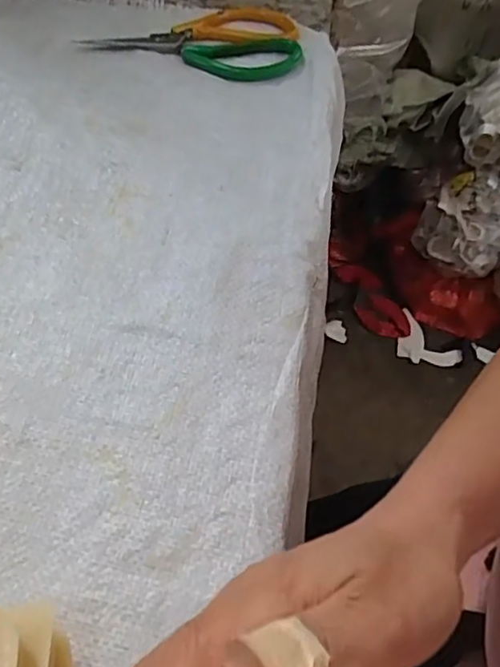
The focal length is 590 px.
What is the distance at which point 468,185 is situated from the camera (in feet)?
3.767

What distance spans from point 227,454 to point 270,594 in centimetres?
12.9

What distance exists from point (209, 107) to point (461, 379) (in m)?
0.899

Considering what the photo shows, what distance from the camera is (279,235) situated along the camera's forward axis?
40.2 cm

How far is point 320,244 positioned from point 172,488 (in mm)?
196

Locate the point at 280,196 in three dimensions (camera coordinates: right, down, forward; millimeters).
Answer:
(20, -97, 422)

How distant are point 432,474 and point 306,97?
338mm

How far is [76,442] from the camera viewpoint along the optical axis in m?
0.311

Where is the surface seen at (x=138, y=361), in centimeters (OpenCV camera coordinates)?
(-6.6, 1.7, 34.0)

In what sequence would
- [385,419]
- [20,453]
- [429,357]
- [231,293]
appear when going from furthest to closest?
[429,357]
[385,419]
[231,293]
[20,453]

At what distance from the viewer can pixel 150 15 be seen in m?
0.544

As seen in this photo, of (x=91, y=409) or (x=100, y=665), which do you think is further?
(x=91, y=409)

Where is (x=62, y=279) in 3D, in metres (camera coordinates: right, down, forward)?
(-0.121, -0.034, 0.370)

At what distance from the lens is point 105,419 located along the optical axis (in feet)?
1.047

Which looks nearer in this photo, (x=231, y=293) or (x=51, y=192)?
(x=231, y=293)

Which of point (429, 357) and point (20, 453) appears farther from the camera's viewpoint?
point (429, 357)

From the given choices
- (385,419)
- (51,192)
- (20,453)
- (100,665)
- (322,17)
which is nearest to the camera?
(100,665)

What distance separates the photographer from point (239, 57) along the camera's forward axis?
1.672 feet

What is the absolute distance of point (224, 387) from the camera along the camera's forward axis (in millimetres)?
334

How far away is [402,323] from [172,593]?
1.056 m

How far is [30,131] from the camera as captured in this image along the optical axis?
446 millimetres

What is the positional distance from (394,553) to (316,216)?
0.268 m

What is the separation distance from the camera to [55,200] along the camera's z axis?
16.10 inches
